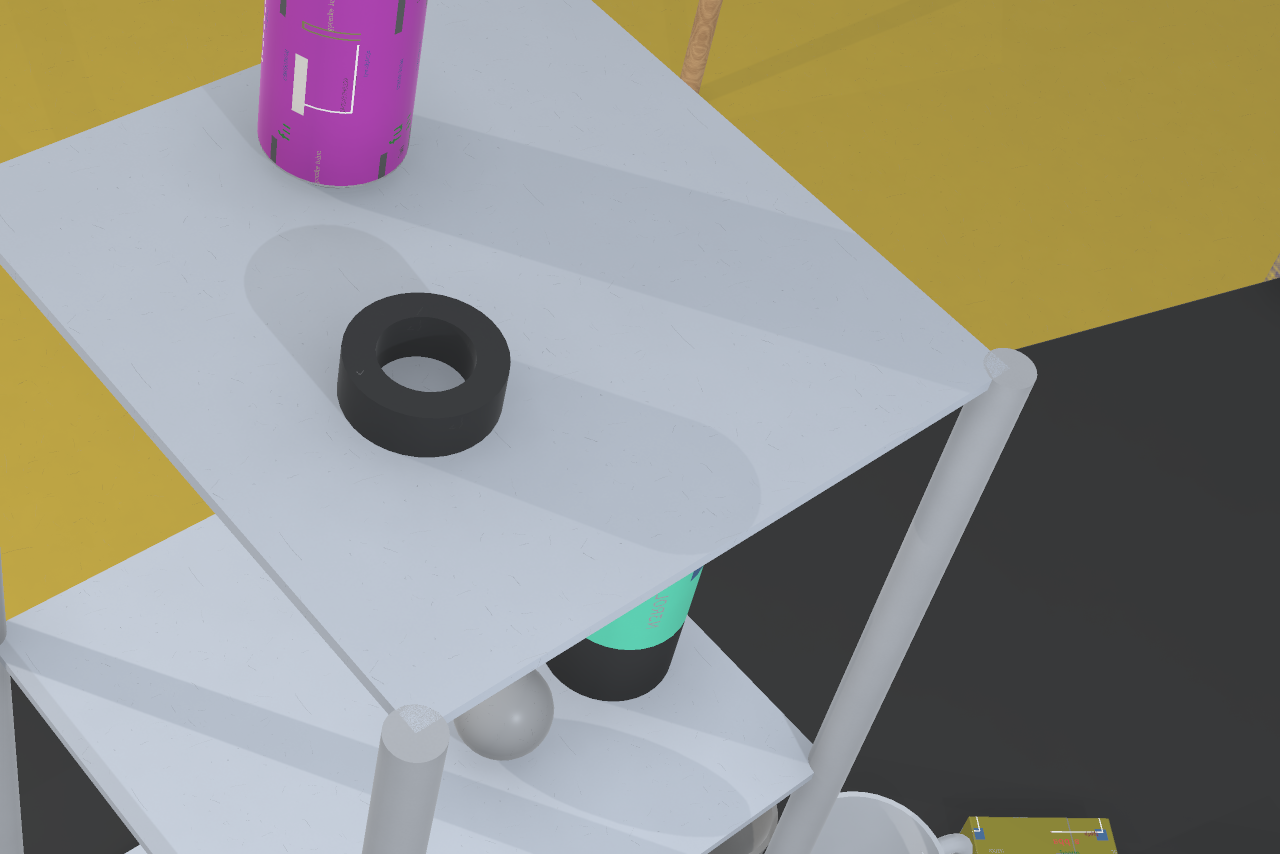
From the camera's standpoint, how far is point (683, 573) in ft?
2.170

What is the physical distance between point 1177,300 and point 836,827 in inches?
64.36

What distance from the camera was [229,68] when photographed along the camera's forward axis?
8.538 ft

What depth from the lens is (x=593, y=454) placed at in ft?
2.239

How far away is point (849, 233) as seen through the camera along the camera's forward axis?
0.773m

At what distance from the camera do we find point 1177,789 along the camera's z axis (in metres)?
1.286

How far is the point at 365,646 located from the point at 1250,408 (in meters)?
1.033

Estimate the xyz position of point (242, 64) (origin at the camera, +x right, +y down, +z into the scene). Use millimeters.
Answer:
(-487, -444, 2611)

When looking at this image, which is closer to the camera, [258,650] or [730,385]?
[730,385]

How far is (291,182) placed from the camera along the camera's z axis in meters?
0.739

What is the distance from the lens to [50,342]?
7.450ft

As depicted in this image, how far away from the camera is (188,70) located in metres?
2.587

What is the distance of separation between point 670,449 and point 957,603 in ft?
2.278

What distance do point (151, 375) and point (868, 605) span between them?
0.739m

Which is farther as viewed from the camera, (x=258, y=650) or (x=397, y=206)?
(x=258, y=650)

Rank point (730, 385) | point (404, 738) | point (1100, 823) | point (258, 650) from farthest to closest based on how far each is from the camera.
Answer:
point (1100, 823) > point (258, 650) > point (730, 385) > point (404, 738)

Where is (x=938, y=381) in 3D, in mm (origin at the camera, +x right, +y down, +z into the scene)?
(102, -16, 732)

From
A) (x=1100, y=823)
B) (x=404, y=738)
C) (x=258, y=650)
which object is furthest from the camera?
(x=1100, y=823)

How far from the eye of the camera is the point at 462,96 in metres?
0.784

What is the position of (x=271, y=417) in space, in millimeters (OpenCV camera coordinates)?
(-116, -3, 669)

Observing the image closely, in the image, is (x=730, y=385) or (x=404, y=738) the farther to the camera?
(x=730, y=385)

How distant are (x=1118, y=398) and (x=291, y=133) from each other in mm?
901

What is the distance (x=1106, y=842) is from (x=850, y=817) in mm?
176
